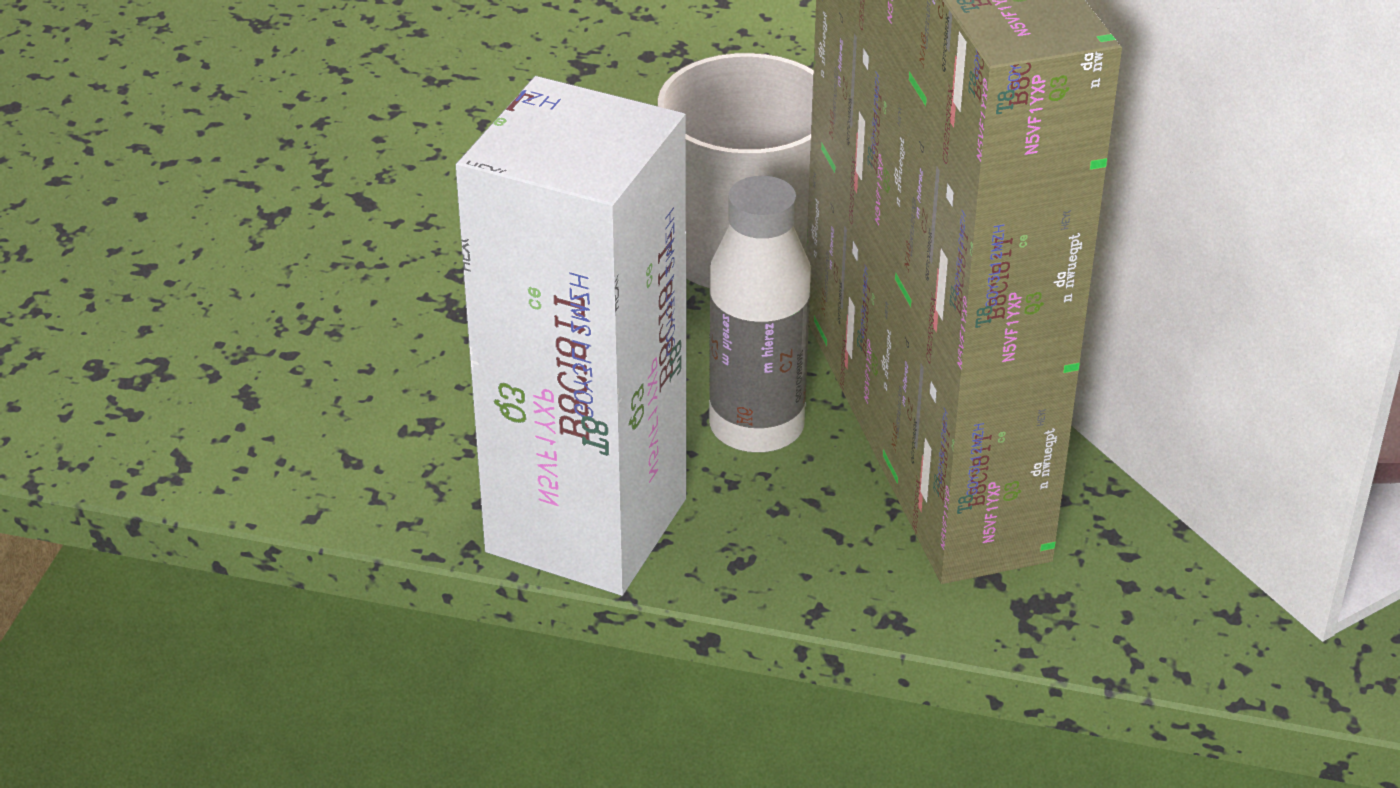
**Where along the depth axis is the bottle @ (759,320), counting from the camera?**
110.3 cm

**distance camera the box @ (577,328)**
99.1 cm

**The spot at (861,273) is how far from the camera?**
112.0 cm

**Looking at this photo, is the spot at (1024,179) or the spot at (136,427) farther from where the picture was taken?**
The spot at (136,427)

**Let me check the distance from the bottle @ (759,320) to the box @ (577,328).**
13.6 cm

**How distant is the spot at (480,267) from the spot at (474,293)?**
1.5 cm

